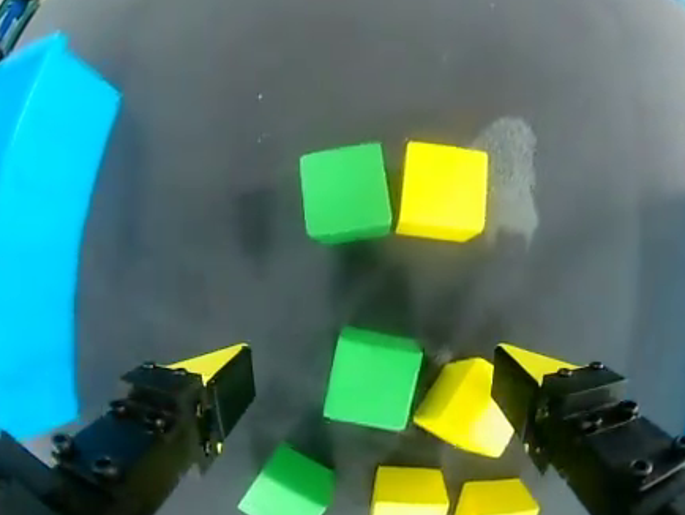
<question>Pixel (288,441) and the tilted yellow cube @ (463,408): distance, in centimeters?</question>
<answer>8.2 centimeters</answer>
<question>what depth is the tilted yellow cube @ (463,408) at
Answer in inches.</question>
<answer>4.0 inches</answer>
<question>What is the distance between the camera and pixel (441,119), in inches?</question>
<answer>5.3 inches</answer>
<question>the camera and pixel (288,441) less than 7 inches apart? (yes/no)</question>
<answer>Yes</answer>
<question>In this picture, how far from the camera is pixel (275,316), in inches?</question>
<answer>5.5 inches</answer>
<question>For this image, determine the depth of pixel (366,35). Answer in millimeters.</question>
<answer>144 millimeters</answer>
